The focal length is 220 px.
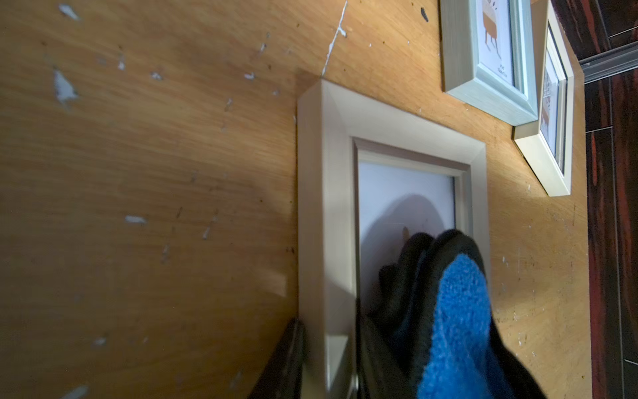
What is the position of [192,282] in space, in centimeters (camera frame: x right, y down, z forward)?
(-4.5, 2.7, 7.7)

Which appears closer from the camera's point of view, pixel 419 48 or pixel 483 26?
pixel 419 48

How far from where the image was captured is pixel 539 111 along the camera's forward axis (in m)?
0.242

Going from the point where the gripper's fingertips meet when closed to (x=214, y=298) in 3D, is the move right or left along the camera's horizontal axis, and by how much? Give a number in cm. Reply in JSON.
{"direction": "left", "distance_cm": 3.9}

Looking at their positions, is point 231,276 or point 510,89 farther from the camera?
point 510,89

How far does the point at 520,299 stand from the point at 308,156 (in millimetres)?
299

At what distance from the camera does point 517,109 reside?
0.213 metres

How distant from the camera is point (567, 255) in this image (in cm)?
36.9

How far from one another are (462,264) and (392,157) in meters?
0.058

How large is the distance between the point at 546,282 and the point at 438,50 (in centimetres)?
33.2

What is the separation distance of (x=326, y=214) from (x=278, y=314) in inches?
1.80

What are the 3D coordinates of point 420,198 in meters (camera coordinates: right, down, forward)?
(0.057, -0.001, 0.130)

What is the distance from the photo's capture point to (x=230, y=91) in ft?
0.282

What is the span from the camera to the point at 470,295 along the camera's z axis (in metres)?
0.104

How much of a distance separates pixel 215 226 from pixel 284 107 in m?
0.055

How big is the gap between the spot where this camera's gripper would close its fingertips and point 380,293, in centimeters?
3.2

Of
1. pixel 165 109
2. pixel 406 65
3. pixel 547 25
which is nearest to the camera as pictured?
pixel 165 109

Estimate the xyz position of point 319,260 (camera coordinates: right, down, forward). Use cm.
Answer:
(-0.1, 2.1, 8.3)

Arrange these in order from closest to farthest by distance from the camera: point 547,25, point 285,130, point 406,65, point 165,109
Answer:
1. point 165,109
2. point 285,130
3. point 406,65
4. point 547,25

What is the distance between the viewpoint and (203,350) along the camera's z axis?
0.078m

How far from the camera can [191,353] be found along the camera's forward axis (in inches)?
2.99

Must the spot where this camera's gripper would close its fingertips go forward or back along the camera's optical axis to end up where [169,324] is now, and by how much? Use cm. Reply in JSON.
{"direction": "back", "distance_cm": 2.2}

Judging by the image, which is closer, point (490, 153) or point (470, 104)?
point (470, 104)

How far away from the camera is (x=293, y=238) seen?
0.322 ft

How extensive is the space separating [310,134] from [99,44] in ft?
0.226

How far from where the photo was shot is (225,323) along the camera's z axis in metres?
0.082

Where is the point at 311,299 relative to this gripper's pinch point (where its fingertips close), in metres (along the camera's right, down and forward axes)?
(-0.004, -0.015, -0.011)
